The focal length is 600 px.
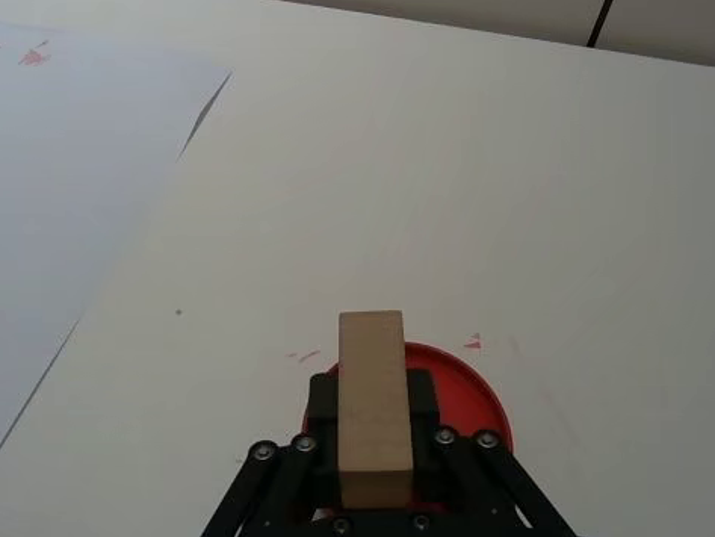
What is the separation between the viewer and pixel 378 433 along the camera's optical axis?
0.503 ft

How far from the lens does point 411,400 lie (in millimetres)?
163

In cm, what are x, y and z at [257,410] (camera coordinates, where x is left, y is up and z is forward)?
(3.2, -4.6, 19.6)

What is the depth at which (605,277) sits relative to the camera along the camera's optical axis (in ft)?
0.786

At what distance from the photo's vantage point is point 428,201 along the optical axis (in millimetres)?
258

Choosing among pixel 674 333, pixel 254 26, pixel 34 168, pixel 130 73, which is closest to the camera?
pixel 674 333

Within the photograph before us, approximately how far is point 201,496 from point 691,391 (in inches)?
6.62

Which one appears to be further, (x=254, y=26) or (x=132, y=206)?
(x=254, y=26)

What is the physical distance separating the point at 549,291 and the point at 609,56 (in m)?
0.179

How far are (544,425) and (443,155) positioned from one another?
132 millimetres

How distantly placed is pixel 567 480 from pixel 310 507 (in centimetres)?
8.7

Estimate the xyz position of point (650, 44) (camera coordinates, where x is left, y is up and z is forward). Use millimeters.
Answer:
(-172, 131, 340)

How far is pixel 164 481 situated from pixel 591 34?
32.4cm

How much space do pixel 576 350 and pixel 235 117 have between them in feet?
0.598

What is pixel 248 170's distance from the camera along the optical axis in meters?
0.261

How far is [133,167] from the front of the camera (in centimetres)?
25.6

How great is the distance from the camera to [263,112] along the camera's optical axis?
28.4 cm

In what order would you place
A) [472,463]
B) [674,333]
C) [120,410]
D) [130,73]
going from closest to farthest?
1. [472,463]
2. [120,410]
3. [674,333]
4. [130,73]

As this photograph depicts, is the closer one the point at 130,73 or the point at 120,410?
the point at 120,410

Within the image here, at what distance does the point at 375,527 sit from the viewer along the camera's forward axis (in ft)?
0.396

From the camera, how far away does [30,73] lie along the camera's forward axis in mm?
284

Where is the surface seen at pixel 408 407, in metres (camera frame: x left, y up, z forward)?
(-0.014, -0.037, 0.160)

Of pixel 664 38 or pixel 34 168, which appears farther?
pixel 664 38
